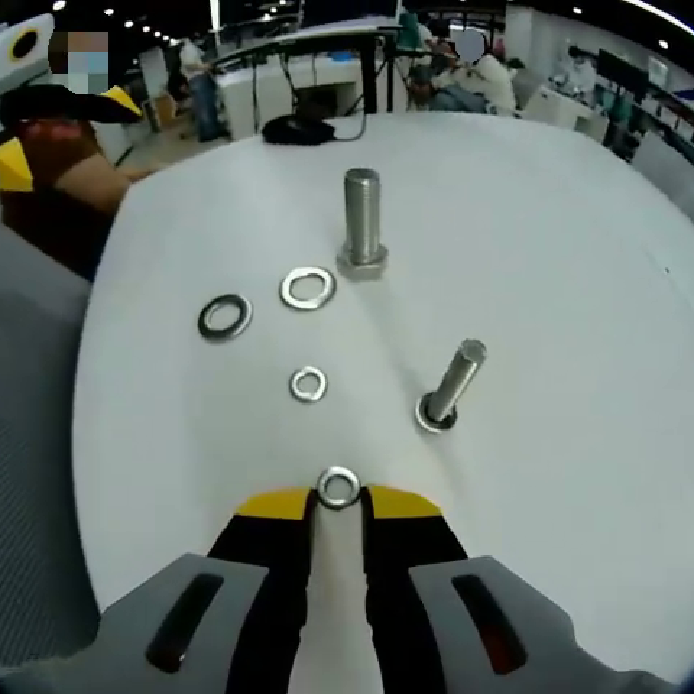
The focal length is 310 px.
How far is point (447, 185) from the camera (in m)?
0.251
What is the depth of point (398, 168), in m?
0.275
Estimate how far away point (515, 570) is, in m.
0.092
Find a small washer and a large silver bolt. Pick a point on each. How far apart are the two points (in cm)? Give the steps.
Small washer: at (305, 304), depth ≈ 17.9 cm
Large silver bolt: at (363, 256), depth ≈ 17.8 cm
Difference across the image ≈ 4.5 cm
Depth difference = 17.9 − 17.8 = 0.1 cm
Total distance = √(difference across the image² + depth difference²) = √(4.5² + 0.1²) = 4.5 cm
